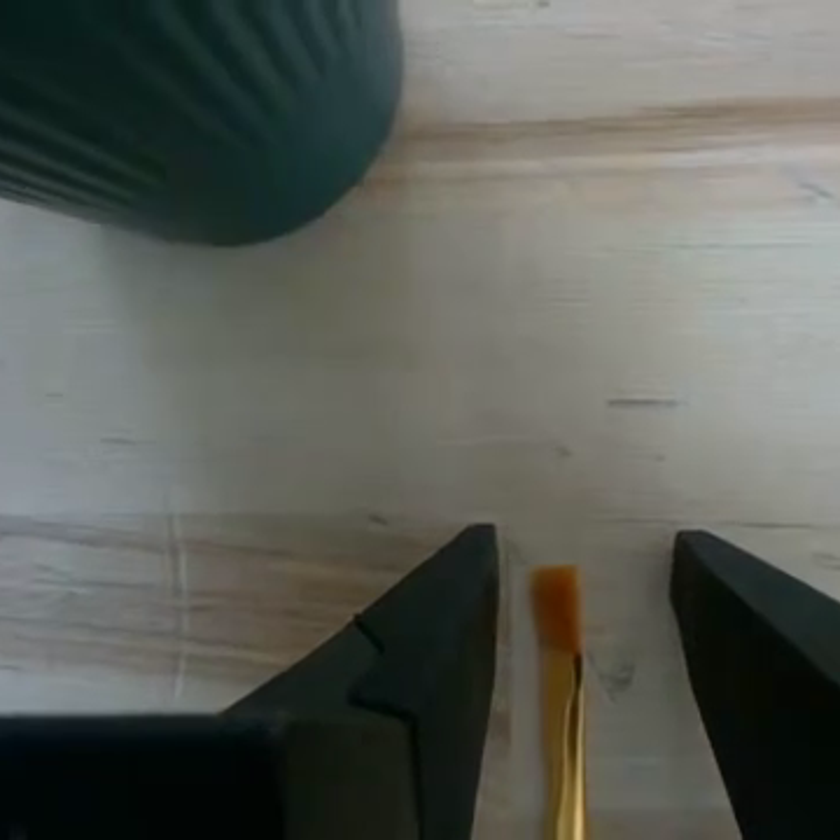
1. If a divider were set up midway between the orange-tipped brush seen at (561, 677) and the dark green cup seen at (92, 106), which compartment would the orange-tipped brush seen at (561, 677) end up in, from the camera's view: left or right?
right
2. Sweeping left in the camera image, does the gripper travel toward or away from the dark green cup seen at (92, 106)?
toward
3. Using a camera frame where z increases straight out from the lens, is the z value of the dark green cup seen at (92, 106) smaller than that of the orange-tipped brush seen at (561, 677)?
yes
